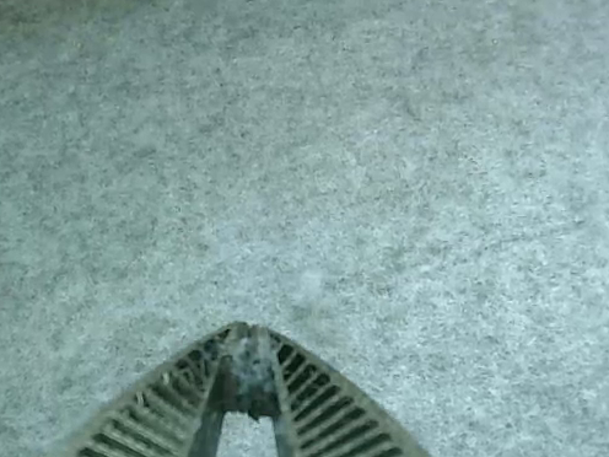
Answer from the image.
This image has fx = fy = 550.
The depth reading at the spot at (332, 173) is 23.6 centimetres.
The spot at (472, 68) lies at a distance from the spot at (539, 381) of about 14.6 centimetres.
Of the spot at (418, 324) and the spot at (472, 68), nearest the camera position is the spot at (418, 324).
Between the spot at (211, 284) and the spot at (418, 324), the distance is 7.9 centimetres.
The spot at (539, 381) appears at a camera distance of 19.1 centimetres.
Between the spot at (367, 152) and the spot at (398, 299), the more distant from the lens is the spot at (367, 152).
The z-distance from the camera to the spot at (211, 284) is 21.1 centimetres.
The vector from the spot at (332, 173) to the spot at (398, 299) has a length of 6.2 centimetres.
